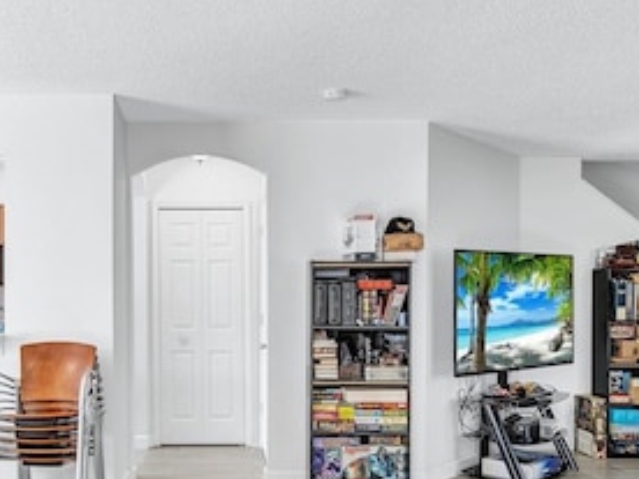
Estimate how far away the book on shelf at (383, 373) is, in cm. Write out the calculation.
Endpoints: (363, 373), (408, 373)
Actual size ~ 29.7 cm
Apparent size = 408 - 363 = 45 px
Focal length ~ 810 px
Distance from the camera = focal length * actual size / apparent size = 810 * 29.7 / 45 = 534.6 cm
